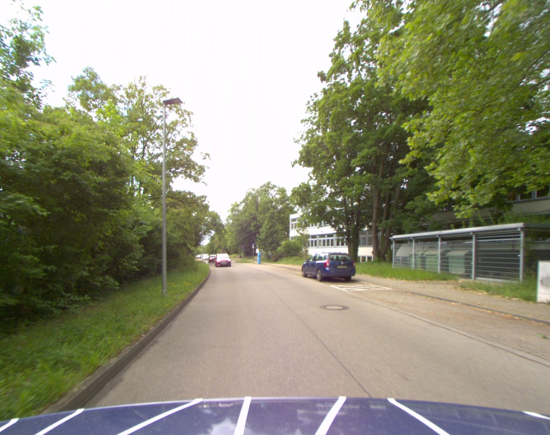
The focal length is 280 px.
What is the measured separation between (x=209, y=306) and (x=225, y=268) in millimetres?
21539

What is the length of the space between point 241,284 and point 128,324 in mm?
10388

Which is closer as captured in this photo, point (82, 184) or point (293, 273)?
point (82, 184)

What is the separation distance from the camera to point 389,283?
1421 cm

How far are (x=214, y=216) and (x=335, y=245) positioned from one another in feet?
71.8

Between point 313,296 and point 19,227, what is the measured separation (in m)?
8.98

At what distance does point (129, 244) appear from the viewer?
30.7 ft

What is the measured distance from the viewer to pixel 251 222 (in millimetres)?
71180

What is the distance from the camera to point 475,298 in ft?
31.7

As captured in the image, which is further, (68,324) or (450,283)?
(450,283)

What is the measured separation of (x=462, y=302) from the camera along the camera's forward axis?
8.90 metres

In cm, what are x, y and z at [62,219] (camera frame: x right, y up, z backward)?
(-465, -4, -572)

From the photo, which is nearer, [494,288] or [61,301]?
[61,301]

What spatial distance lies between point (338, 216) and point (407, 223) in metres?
13.8

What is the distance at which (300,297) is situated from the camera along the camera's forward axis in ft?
34.3

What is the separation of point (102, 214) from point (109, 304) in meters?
2.81

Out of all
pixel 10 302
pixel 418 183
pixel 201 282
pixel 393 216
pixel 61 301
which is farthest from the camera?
pixel 393 216

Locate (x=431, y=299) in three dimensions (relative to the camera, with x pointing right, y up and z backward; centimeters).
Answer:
(514, -274, -950)

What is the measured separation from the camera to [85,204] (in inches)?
230

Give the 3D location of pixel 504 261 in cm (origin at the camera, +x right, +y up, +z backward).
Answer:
(950, -193, -1251)

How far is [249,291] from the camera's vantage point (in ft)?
39.7

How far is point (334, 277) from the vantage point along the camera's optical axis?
13.6 metres

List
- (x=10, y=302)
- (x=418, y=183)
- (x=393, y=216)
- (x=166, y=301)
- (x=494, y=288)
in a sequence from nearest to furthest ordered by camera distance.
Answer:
(x=10, y=302), (x=166, y=301), (x=494, y=288), (x=418, y=183), (x=393, y=216)
